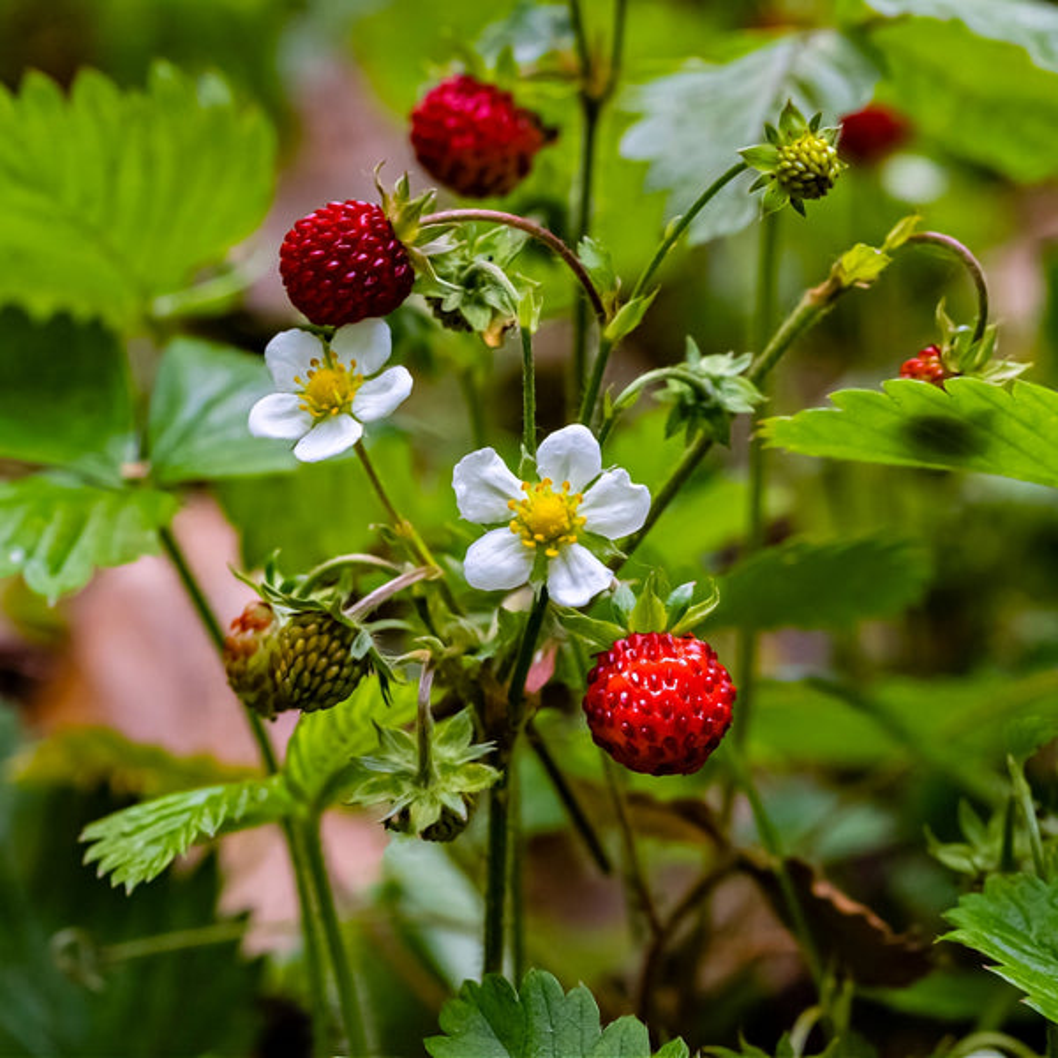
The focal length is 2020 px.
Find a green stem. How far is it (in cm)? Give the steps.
Pixel: (757, 468)
Edge pixels: (741, 737), (773, 214)
Apparent size = sqrt((773 - 741)**2 + (737 - 214)**2) = 524 px
Physical size ~ 6.4 cm
Depth = focal length * physical size / apparent size = 2020 * 6.4 / 524 = 24.7 cm
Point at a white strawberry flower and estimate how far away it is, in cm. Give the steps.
Pixel: (547, 517)
Edge pixels: (469, 547), (649, 494)
Apparent size = sqrt((649 - 469)**2 + (547 - 494)**2) = 188 px
Physical size ~ 1.6 cm
Depth = focal length * physical size / apparent size = 2020 * 1.6 / 188 = 17.2 cm
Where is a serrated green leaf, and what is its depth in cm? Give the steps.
Pixel: (737, 119)
Edge pixels: (648, 175), (854, 43)
Apparent size = sqrt((854 - 648)**2 + (175 - 43)**2) = 245 px
Physical size ~ 2.9 cm
Depth = focal length * physical size / apparent size = 2020 * 2.9 / 245 = 23.9 cm
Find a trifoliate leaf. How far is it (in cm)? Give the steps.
Pixel: (535, 1023)
Edge pixels: (441, 1014), (685, 1048)
Apparent size = sqrt((685 - 441)**2 + (1048 - 1014)**2) = 246 px
Physical size ~ 2.1 cm
Depth = focal length * physical size / apparent size = 2020 * 2.1 / 246 = 17.2 cm
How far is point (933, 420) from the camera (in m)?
0.184
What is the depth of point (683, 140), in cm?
23.3
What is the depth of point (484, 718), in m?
0.183
